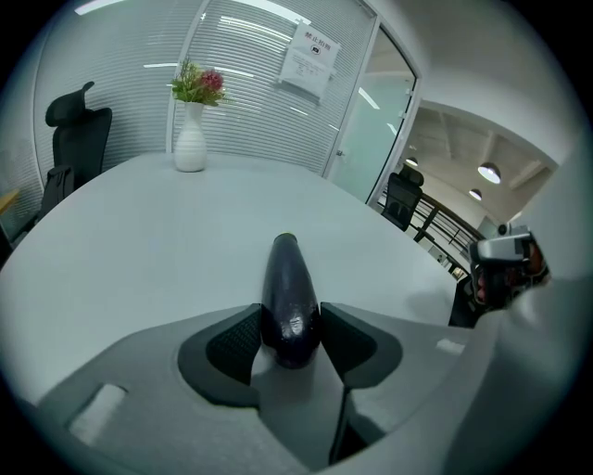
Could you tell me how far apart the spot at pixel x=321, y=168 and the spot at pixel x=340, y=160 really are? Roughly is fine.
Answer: It's about 18 inches.
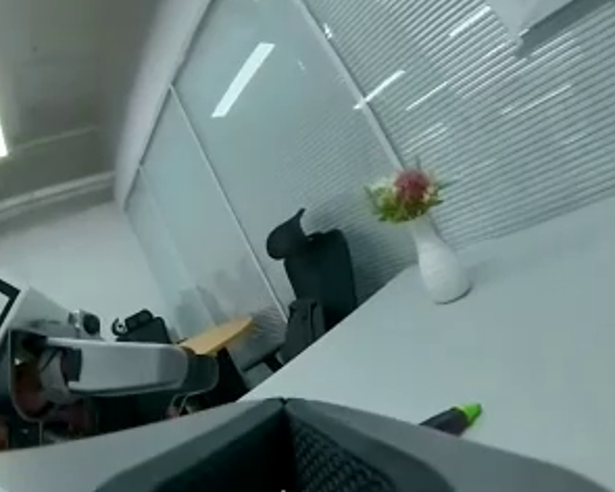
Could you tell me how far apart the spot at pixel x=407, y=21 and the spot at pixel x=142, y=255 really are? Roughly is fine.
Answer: It's about 147 inches.
